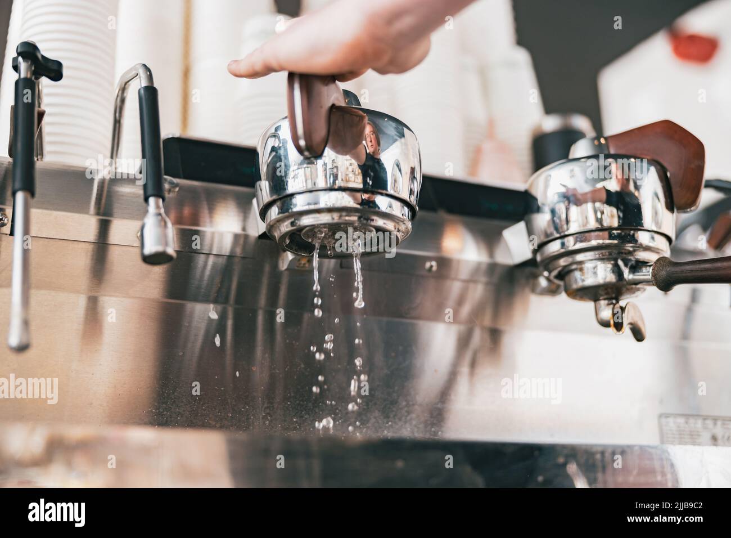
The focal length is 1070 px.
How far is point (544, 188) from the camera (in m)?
0.97
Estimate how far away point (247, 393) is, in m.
0.97
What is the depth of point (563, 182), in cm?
95.2
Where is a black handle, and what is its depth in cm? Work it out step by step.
Pixel: (24, 137)
Edge pixels: (22, 189), (24, 78)
Size in pixels = sqrt((24 - 22)^2 + (189 - 78)^2) = 111 px
Real size ≈ 7.4 cm
Depth = focal length * real size / size in pixels = 1070 * 7.4 / 111 = 71.3 cm
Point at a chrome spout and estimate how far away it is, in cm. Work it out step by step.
Pixel: (150, 165)
Edge pixels: (131, 67), (161, 263)
Size in pixels = sqrt((161 - 131)^2 + (263 - 67)^2) = 198 px
Real size ≈ 13.4 cm
Depth = focal length * real size / size in pixels = 1070 * 13.4 / 198 = 72.4 cm
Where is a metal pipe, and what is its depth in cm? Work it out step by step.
Pixel: (21, 253)
Edge pixels: (18, 350), (25, 60)
Size in pixels = sqrt((25 - 18)^2 + (350 - 60)^2) = 290 px
Real size ≈ 18.2 cm
Depth = focal length * real size / size in pixels = 1070 * 18.2 / 290 = 67.2 cm
